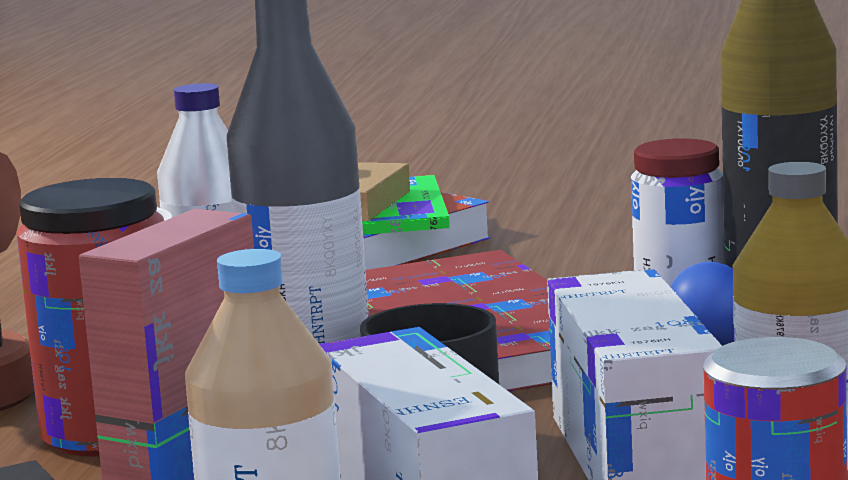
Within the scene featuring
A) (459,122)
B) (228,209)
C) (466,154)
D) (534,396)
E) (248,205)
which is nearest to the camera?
(248,205)

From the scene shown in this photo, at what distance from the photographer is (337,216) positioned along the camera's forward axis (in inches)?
47.47

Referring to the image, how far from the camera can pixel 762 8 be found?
1.35 m

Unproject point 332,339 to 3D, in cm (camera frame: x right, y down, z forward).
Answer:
(-5.4, 5.8, 122.0)

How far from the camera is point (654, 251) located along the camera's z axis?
4.647ft

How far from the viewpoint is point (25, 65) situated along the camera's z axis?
8.571ft

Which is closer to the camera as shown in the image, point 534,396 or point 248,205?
point 248,205

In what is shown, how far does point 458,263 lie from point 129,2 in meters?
1.69

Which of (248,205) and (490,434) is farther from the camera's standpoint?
(248,205)

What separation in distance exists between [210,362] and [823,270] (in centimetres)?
33.1

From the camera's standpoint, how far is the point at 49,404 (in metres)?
1.24

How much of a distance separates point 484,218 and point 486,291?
0.23 m

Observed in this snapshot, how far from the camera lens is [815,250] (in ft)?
3.56

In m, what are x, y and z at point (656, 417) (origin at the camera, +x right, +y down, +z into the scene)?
(0.123, 0.094, 1.097)

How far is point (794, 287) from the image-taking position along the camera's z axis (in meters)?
1.08

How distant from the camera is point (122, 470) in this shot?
1038 millimetres

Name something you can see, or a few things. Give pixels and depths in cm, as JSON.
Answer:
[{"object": "box", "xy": [628, 376], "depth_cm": 108.9}]

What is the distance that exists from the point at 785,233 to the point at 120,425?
359 mm
